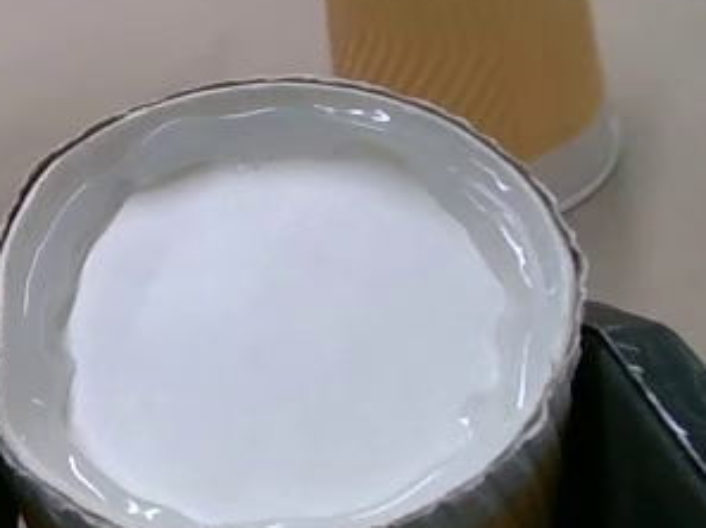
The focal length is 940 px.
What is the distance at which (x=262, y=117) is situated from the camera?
0.10 m

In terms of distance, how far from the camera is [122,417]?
0.08 metres

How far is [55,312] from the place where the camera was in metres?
0.08

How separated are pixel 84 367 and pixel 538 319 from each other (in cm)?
3.9

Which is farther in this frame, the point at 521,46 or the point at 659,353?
the point at 521,46

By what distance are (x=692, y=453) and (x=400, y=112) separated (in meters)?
0.04

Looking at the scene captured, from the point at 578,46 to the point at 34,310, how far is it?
16.0 centimetres

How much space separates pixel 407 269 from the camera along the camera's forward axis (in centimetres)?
8.8

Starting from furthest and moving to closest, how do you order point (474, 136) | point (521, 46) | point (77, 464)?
point (521, 46) → point (474, 136) → point (77, 464)

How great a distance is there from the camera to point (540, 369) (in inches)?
3.11

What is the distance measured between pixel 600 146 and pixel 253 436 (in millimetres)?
168

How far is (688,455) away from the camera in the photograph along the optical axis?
0.07 m

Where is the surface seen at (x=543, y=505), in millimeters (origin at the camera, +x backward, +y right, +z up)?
(-82, 15, -20)

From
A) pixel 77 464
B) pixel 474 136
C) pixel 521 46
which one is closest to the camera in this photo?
pixel 77 464

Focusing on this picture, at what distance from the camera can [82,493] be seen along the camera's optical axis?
0.233 feet

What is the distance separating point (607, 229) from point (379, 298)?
5.75 inches

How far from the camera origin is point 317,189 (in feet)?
0.31

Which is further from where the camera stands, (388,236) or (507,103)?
(507,103)

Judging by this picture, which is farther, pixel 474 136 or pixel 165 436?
pixel 474 136

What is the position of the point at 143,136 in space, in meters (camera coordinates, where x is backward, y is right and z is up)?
(-0.096, -0.022, 0.013)

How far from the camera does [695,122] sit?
0.24 metres

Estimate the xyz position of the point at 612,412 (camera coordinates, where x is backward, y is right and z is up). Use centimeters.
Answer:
(-7.9, 2.0, -1.2)

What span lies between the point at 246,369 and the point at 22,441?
0.02 metres
